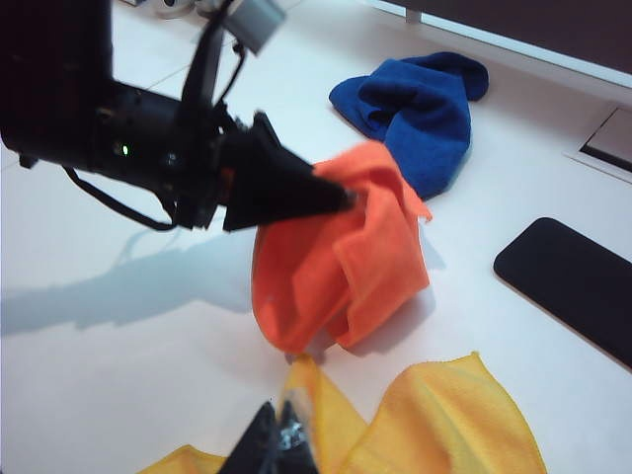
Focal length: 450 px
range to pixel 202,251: 443 millimetres
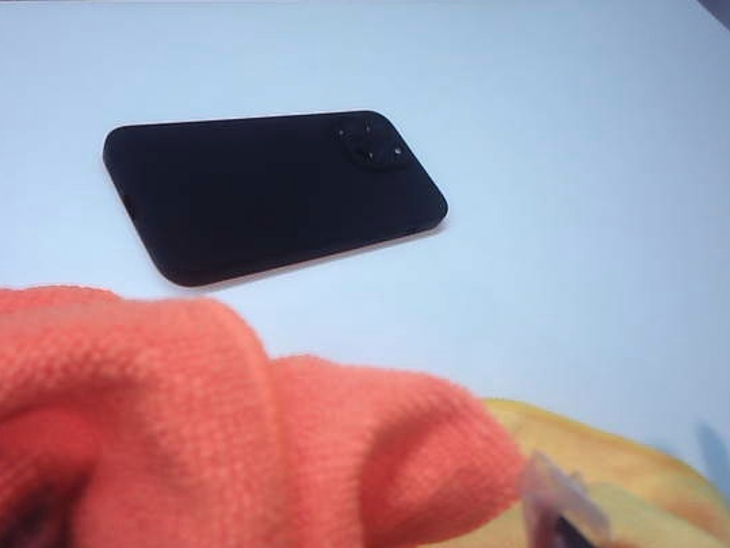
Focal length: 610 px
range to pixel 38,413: 89 millimetres
